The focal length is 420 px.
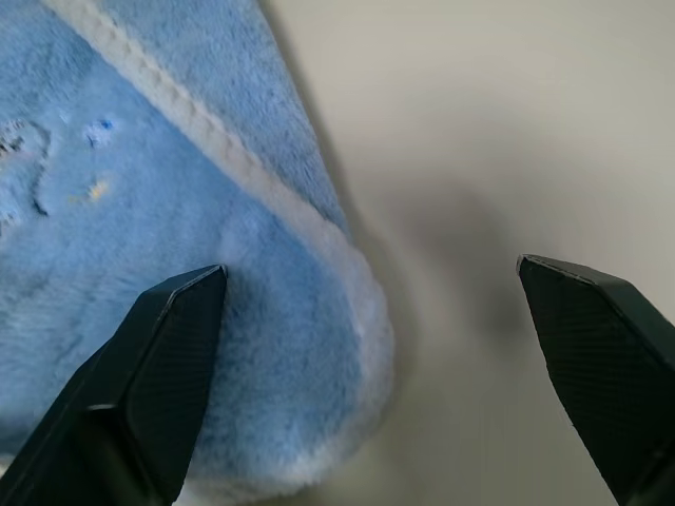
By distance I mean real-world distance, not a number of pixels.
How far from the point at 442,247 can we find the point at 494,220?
15 millimetres

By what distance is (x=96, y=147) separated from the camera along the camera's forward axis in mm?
107

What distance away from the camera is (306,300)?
9.0 cm

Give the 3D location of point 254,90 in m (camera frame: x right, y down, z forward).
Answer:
(-0.019, -0.040, 0.102)

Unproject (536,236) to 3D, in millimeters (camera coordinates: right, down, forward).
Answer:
(51, -4, 104)

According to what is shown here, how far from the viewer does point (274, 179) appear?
0.310 feet

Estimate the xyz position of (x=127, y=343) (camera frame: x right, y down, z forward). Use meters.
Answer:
(-0.032, 0.014, 0.065)

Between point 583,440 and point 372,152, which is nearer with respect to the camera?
point 583,440

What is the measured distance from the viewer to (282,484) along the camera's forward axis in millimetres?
79

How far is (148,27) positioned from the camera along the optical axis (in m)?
0.108

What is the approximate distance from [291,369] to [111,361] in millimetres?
36

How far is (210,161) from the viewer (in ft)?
0.339

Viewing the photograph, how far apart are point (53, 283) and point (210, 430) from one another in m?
0.051

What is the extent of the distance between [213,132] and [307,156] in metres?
0.023

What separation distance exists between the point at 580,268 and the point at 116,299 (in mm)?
100

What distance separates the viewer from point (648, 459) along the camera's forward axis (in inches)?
2.45

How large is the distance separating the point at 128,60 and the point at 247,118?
3.6 centimetres

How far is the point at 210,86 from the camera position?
0.337 feet

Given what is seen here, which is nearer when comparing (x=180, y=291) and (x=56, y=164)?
(x=180, y=291)

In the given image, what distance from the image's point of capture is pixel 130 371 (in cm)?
6.0
